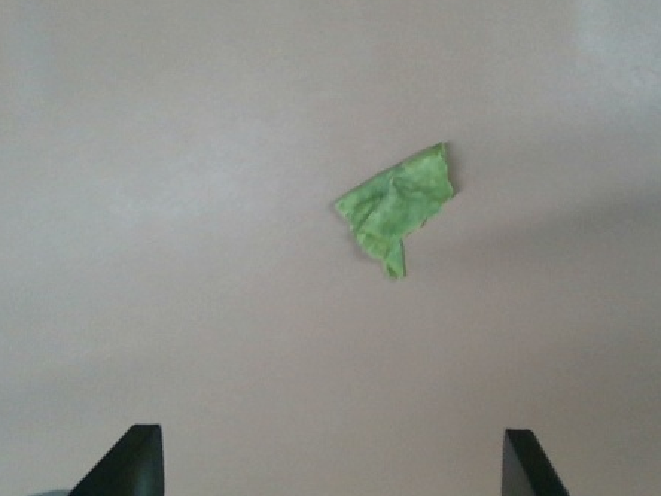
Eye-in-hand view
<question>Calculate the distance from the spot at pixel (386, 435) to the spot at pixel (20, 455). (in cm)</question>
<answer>36.8 centimeters</answer>
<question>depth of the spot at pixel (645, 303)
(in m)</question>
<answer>0.519 meters</answer>
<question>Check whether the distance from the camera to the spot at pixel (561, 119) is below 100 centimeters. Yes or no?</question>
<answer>yes</answer>
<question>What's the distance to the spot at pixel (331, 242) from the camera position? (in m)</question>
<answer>0.539 meters</answer>
